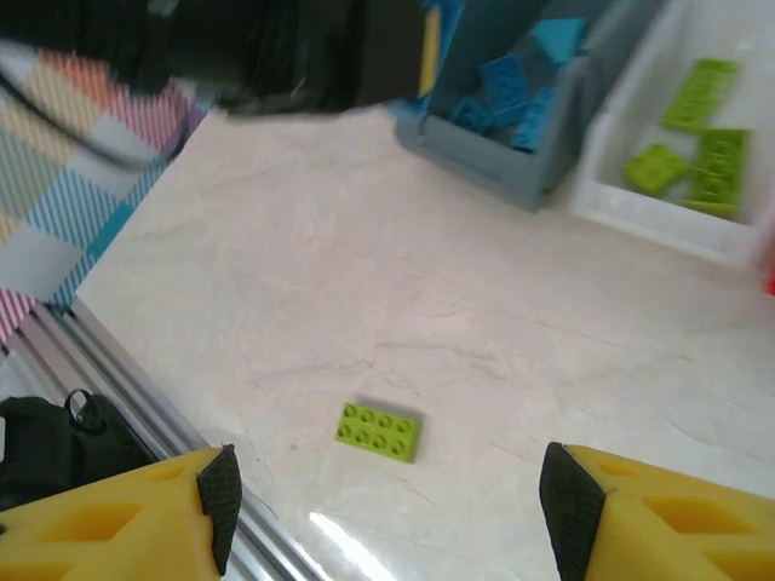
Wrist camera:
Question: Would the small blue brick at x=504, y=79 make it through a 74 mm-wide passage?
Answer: yes

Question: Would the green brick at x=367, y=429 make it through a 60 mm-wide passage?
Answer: yes

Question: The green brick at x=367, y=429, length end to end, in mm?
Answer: 66 mm

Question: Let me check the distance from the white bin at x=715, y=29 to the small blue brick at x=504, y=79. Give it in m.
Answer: 0.159 m

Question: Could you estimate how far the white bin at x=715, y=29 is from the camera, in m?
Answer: 0.353 m

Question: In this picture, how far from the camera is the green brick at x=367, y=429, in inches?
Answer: 14.8 in

